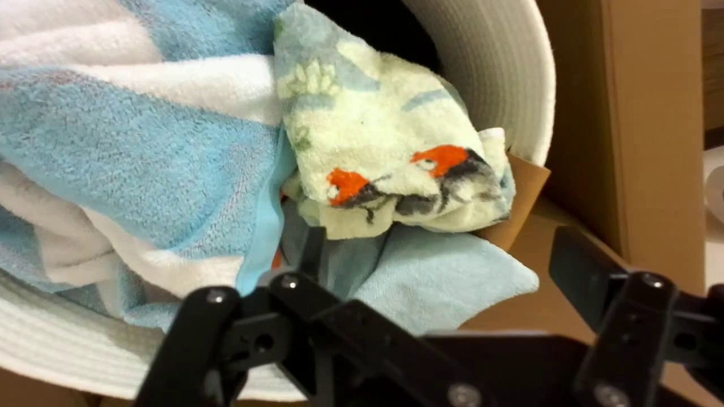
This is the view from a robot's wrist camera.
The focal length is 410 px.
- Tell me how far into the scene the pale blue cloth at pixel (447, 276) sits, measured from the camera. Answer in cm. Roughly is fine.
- 28 cm
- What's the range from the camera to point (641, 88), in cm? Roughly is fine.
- 39 cm
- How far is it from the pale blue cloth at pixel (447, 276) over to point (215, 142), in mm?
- 173 mm
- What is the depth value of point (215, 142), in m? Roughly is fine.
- 0.25 m
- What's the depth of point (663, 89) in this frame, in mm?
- 391 mm
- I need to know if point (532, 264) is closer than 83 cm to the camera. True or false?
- true
